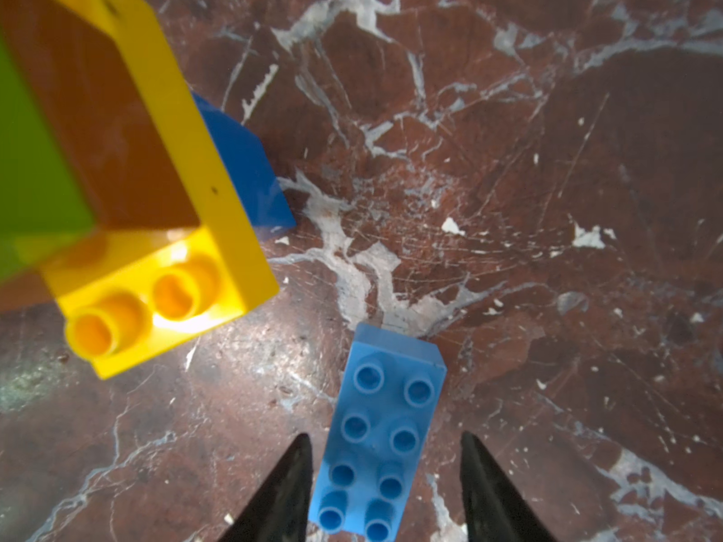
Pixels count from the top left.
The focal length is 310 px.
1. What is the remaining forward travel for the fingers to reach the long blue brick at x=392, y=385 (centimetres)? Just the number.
0.9
